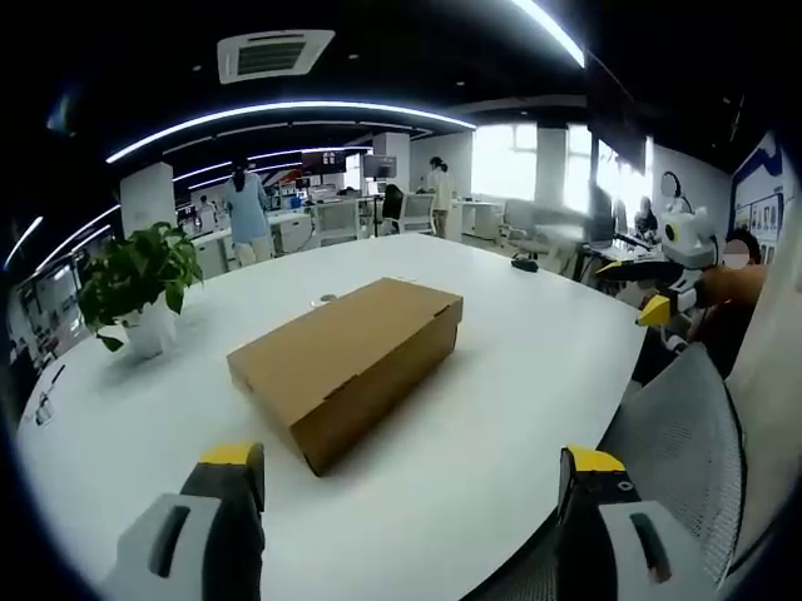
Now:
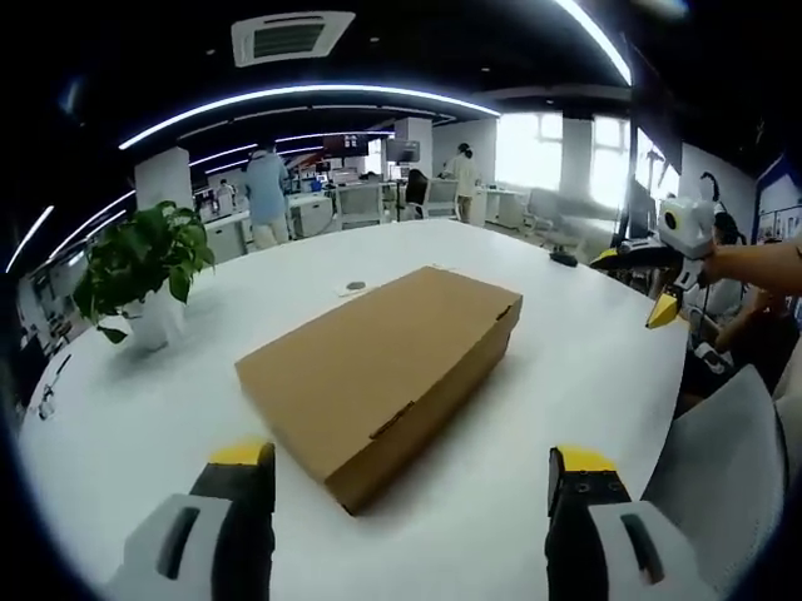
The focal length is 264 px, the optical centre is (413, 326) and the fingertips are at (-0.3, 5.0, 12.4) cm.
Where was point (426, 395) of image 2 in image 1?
[368, 372]
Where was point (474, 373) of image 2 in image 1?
[419, 362]
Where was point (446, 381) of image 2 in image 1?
[389, 365]
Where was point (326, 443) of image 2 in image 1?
[293, 403]
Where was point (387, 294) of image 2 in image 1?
[347, 302]
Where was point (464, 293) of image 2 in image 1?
[411, 298]
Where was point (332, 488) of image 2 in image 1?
[296, 437]
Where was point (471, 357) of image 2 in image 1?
[411, 347]
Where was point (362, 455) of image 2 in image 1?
[318, 412]
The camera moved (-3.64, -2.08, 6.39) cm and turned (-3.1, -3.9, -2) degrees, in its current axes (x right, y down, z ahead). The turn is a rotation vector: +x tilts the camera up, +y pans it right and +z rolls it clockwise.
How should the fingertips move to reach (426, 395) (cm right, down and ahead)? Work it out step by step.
In image 1: (368, 372)
Lens distortion: small
With the camera's turn undone = (368, 372) rotated by (3.1, 3.9, 2) degrees = (385, 356)
Disparity in x = 385 - 426 = -41 px
Pixels from centre = 385 - 413 = -28 px
Depth = (focal length × move right - pixels from centre × move ahead) / disparity = (264 × (-3.64) - (-28) × 6.39) / (-41) = (-960.96 - (-178.92)) / (-41) = -782.04 / (-41) = 19.1 cm
Right of the camera = (x - centre x) × depth / focal length = (426 - 413) × 19.1 / 264 = 0.9 cm
Down from the camera = (y - centre y) × depth / focal length = (395 - 326) × 19.1 / 264 = 5.0 cm
Offset = (right, down, depth) - fingertips = (0.9, 5.0, 19.1) - (-0.3, 5.0, 12.4) = (1.2, 0.0, 6.7) cm
Between the fingers? no
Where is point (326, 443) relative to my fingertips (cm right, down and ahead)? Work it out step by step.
In image 1: (293, 403)
Lens distortion: noticeable, but triangulation still works here
With the camera's turn undone = (293, 403) rotated by (3.1, 3.9, 2) degrees = (313, 382)
Disparity in y = 382 - 443 = -61 px
Pixels from centre = 382 - 326 = 56 px
Depth = (focal length × move down - pixels from centre × move ahead) / disparity = (264 × (-2.08) - 56 × 6.39) / (-61) = (-549.12 - 357.84) / (-61) = -906.96 / (-61) = 14.9 cm
Right of the camera ≈ -5.5 cm
Down from the camera ≈ 7.4 cm
Offset = (right, down, depth) - fingertips = (-5.5, 7.4, 14.9) - (-0.3, 5.0, 12.4) = (-5.2, 2.4, 2.5) cm
Between the fingers? no
